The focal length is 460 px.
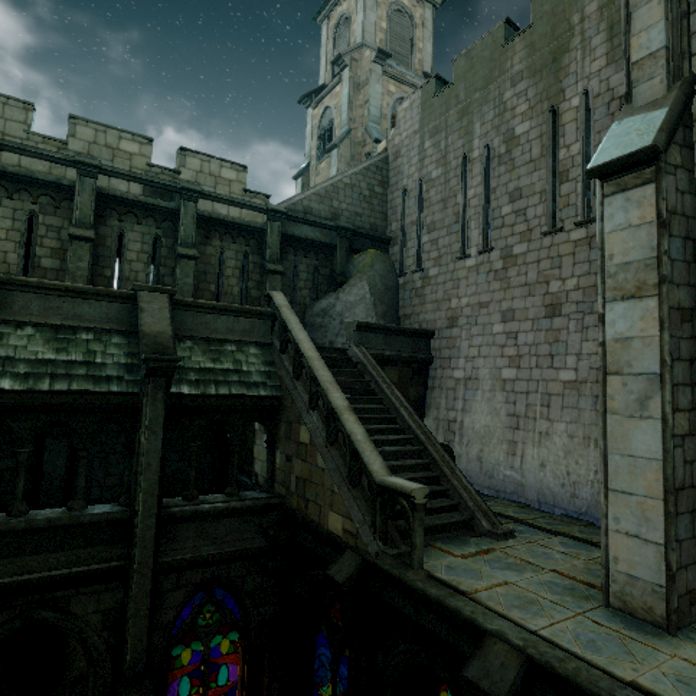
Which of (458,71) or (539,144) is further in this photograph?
(458,71)

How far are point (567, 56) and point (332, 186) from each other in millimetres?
8518

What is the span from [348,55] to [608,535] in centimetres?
2520

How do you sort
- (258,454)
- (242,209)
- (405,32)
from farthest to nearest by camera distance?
(405,32)
(242,209)
(258,454)

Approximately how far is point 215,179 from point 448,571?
13.3 meters

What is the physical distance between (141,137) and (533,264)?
12.1 metres

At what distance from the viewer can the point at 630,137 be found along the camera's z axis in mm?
6397

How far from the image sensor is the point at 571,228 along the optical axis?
11.9 metres

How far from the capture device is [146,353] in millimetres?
9408

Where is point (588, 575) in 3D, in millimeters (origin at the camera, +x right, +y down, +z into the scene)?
(3737, 3527, 7244)

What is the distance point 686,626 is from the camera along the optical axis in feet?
19.1

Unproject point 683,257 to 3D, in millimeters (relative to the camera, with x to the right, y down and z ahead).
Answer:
(4597, -1250, 6330)

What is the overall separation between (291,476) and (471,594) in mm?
5109

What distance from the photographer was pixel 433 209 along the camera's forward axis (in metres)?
16.6

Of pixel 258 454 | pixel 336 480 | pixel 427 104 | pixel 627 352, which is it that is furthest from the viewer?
pixel 427 104

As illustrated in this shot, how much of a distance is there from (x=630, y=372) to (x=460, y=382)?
8018 mm

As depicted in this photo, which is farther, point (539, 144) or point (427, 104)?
point (427, 104)

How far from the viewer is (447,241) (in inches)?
623

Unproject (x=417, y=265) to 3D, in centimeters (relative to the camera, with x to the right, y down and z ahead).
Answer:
(257, -307, 1713)

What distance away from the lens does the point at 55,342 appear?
9523 mm

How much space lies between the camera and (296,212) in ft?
53.6

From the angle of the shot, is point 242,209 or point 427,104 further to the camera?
point 427,104

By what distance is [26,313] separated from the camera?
966cm
